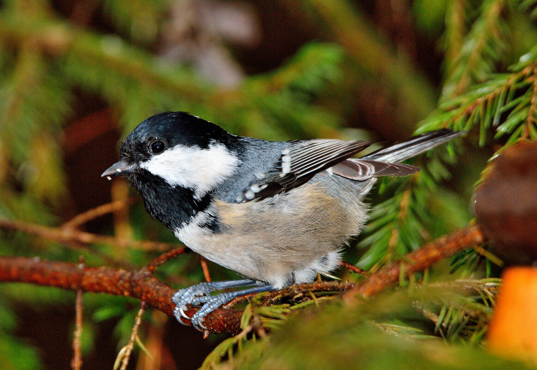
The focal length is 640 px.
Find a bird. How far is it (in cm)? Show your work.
Location: (257, 200)
Edge pixels: (104, 176), (456, 136)
Apparent size = sqrt((456 - 104)^2 + (176 - 136)^2) = 354 px
Real size: about 10.5 cm
Distance from the camera = focal length * real size / apparent size = 640 * 10.5 / 354 = 19.0 cm
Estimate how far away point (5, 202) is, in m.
0.22
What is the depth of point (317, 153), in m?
0.20
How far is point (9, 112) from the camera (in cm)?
22.7
